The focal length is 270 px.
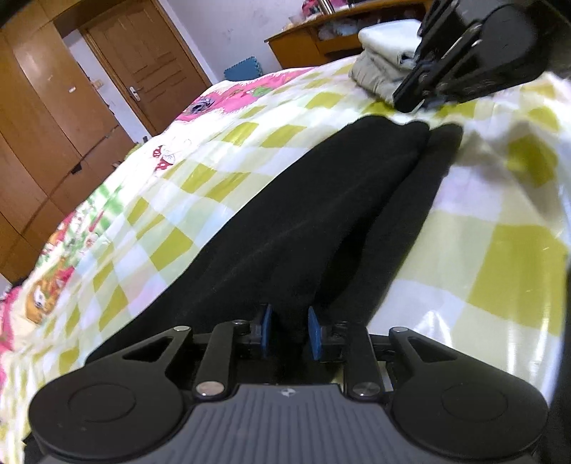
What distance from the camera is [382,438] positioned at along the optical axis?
42mm

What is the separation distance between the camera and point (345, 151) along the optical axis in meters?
0.212

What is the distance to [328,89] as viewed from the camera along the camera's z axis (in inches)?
15.62

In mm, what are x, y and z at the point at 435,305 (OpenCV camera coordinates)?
(73, 28, 116)

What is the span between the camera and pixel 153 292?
0.253 meters

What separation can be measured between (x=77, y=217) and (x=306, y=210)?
0.965 meters

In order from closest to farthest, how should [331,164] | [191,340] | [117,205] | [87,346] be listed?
[191,340], [331,164], [87,346], [117,205]

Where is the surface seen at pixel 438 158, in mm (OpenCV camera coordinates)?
(116, -71, 174)

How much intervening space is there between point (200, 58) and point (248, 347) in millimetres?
3044

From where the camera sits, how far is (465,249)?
4.83 inches

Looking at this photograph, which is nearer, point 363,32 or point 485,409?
point 485,409

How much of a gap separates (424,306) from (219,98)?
45.27 inches

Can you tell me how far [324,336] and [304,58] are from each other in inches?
57.55

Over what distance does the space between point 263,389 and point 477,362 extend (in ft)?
0.211

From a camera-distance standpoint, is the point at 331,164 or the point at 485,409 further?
the point at 331,164

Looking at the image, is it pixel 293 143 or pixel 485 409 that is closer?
pixel 485 409

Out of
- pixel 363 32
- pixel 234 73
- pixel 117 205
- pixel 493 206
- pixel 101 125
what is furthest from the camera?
pixel 234 73

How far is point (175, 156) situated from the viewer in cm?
53.8

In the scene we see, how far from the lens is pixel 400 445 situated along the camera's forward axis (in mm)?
39

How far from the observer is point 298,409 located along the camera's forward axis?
5.3 cm

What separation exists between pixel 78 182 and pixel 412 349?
2.220 meters

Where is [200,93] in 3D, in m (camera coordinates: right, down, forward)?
(-0.922, -1.632, 2.327)

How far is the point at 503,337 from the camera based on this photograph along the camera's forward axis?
85 millimetres
